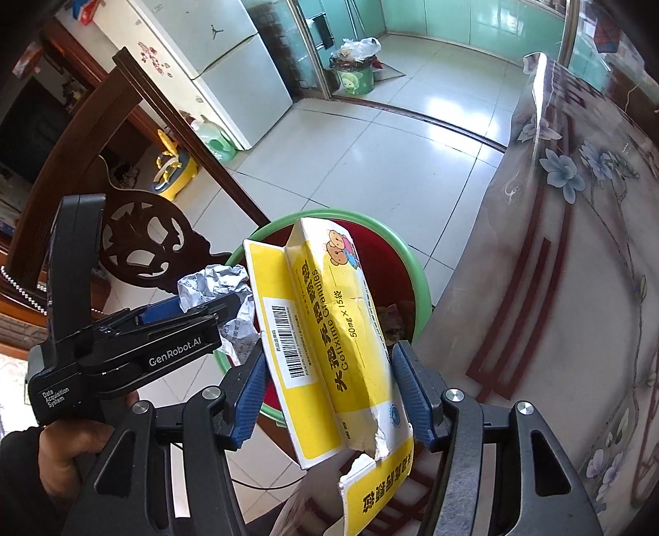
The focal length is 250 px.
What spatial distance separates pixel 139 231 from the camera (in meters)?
0.324

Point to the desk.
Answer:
(577,289)

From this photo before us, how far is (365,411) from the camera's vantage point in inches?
3.52

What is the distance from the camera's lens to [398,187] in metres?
1.013

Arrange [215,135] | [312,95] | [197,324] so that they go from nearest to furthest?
[197,324] → [215,135] → [312,95]

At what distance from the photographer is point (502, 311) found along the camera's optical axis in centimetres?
14.1

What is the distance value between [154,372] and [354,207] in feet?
3.355

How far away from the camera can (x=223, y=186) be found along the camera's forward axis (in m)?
0.390

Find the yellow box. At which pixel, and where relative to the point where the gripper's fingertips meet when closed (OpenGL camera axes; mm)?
(330, 330), offset (-1, 16, 27)

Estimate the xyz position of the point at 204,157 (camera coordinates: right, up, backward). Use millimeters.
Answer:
(-198, 191, -332)

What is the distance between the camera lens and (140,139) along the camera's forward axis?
178.0 cm

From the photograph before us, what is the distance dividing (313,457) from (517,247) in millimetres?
185

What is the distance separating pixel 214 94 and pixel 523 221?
137.3cm

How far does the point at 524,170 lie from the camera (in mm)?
165

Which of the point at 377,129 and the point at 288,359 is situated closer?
the point at 288,359

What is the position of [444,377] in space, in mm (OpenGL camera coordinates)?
(72, -62, -141)

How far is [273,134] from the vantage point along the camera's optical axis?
4.377 ft

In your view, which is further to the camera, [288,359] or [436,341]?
[436,341]

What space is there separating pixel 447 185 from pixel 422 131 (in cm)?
36.7
